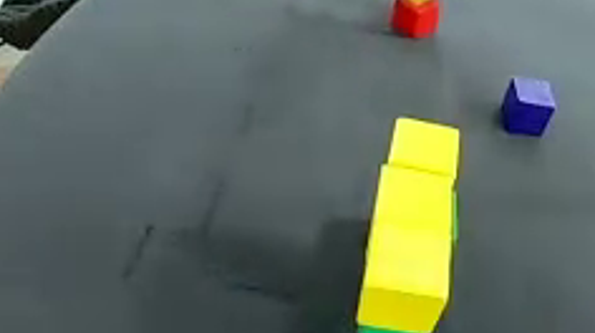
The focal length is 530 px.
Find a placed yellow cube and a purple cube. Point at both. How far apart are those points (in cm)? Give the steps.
Placed yellow cube: pixel (414, 198), depth ≈ 21.7 cm
Purple cube: pixel (528, 104), depth ≈ 36.5 cm
Gap across the image ≈ 12.4 cm
Depth gap = 36.5 − 21.7 = 14.8 cm
Distance = √(gap across the image² + depth gap²) = √(12.4² + 14.8²) = 19.3 cm
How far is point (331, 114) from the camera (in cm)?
37.7
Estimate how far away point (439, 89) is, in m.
0.410
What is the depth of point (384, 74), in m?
0.416
